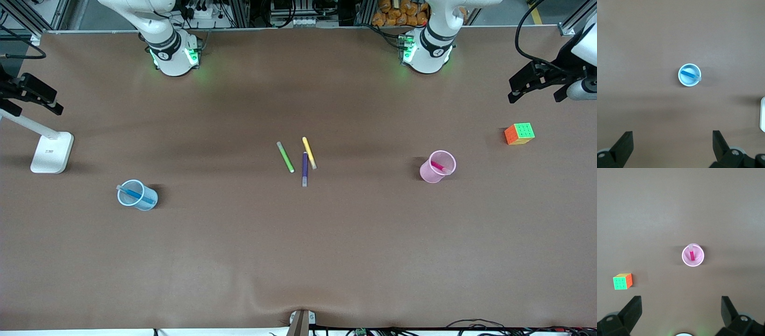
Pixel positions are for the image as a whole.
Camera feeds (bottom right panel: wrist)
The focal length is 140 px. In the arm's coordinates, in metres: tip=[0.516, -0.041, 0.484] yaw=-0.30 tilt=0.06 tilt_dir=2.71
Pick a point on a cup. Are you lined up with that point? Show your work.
Cup: at (697, 262)
Where the gripper would land: (693, 259)
Offset right in the picture ≈ 0.020 m
Offset up in the picture ≈ -0.010 m
Picture right, in the arm's axes = (cos(yaw), sin(yaw)) = (cos(-0.30), sin(-0.30)) = (0.955, -0.296)
Picture up, in the arm's axes = (-sin(yaw), cos(yaw)) = (0.296, 0.955)
Move = offset right × picture right + offset up × picture up = 0.020 × (0.955, -0.296) + (-0.010) × (0.296, 0.955) = (0.016, -0.015) m
Goal = tip + move = (0.516, -0.041) + (0.016, -0.015) = (0.532, -0.056) m
Length of the move = √(0.016² + (-0.015)²) = 0.022 m
Lined up (within 0.02 m)? 0.022 ≥ 0.02, so no
